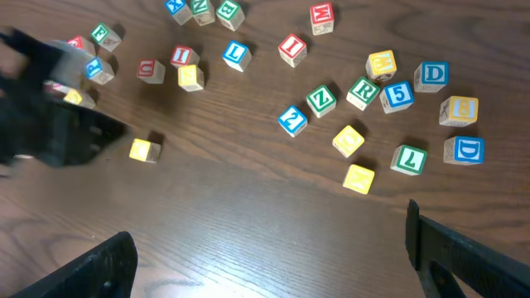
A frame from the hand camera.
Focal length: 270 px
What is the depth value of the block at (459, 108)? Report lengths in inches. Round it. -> 13 inches
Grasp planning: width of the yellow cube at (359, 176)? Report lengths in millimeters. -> 30 millimeters
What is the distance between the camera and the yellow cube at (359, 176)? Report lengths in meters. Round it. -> 0.34 meters
